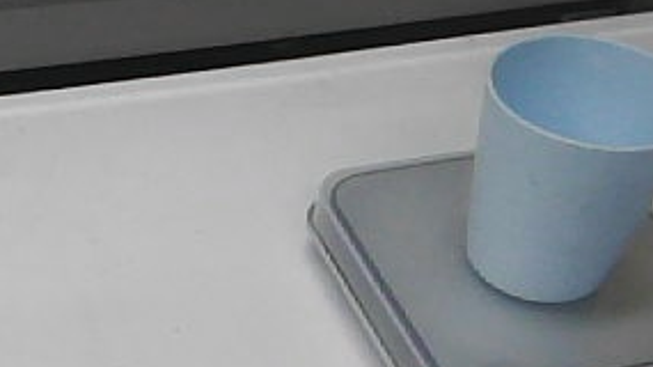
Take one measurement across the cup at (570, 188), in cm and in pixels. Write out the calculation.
True size ≈ 10.1 cm
Endpoints: (542, 301), (607, 41)
Size in the image = √((607 − 542)² + (301 − 41)²) = 268 px
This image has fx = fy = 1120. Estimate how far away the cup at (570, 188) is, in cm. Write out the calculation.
Distance from the camera = focal length × true size ÷ size in the image = 1120 × 10.1 ÷ 268 = 42.2 cm
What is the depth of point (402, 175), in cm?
50.5
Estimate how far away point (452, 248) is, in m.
0.469
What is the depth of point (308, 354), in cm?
47.4
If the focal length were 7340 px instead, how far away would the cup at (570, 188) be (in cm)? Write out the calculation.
Distance from the camera = focal length × true size ÷ size in the image = 7340 × 10.1 ÷ 268 = 276.6 cm
